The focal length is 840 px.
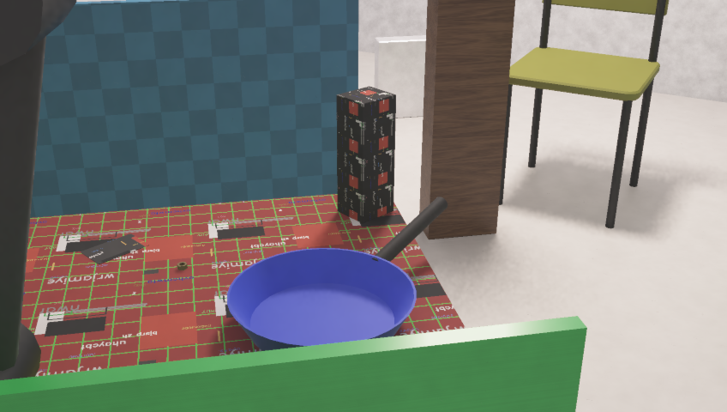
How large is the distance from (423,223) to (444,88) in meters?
1.29

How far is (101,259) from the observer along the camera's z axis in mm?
1237

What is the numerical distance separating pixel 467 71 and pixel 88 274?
1.50 meters

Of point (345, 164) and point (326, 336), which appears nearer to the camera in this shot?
point (326, 336)

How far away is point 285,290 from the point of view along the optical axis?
3.788 feet

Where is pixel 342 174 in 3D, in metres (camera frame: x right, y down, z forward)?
(-0.034, -0.050, 1.354)

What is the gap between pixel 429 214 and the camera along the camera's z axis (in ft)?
4.05

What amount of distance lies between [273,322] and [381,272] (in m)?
0.17

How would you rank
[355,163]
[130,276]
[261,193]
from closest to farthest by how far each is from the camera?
[130,276] < [355,163] < [261,193]

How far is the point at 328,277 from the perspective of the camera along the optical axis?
1.17 meters

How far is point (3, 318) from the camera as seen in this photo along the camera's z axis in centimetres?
73.1

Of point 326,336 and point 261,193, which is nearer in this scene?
point 326,336

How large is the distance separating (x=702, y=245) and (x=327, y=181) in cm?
142.4

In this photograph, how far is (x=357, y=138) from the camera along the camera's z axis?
1.30 m

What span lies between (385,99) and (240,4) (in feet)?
1.50

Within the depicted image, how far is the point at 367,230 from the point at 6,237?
0.70 m

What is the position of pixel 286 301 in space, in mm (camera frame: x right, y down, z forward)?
(-103, 128, 1128)

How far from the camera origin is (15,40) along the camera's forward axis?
60.3 centimetres

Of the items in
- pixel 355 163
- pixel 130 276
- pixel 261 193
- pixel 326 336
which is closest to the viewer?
pixel 326 336

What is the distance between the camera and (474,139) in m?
2.54

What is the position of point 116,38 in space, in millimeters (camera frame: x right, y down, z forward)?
(-463, -314, 1578)

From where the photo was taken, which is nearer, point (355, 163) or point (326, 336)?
point (326, 336)

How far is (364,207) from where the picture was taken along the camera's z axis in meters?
1.34
